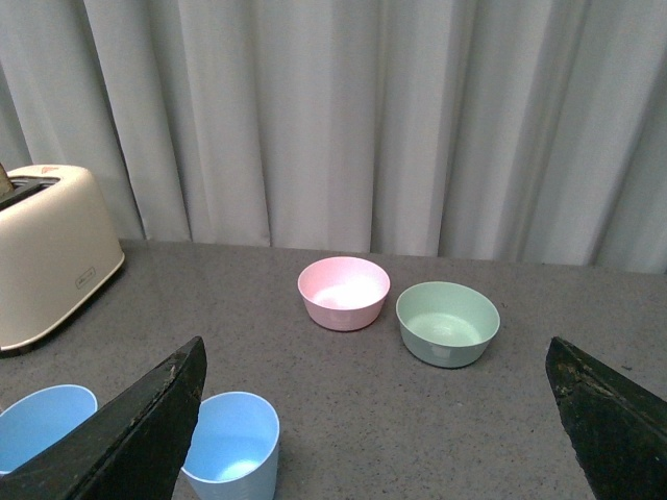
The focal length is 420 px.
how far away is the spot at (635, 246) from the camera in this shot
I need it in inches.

25.9 inches

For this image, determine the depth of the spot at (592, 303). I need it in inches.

22.5 inches

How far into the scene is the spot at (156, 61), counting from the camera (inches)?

23.1 inches

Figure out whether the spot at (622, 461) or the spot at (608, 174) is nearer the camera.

the spot at (622, 461)

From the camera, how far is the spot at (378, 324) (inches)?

21.0 inches

